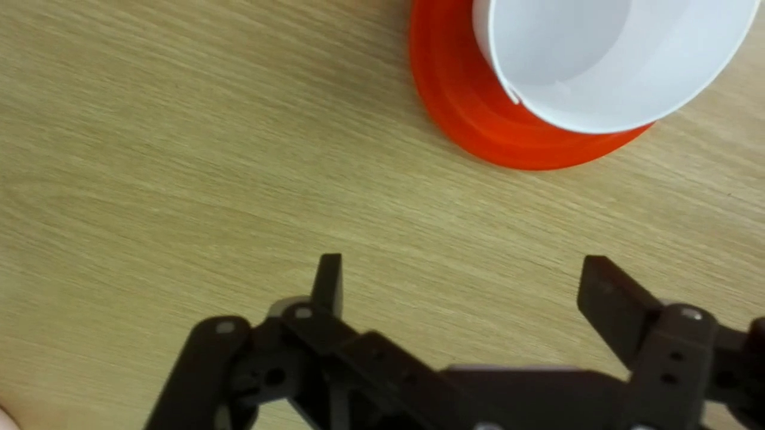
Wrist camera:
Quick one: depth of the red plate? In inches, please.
8.5
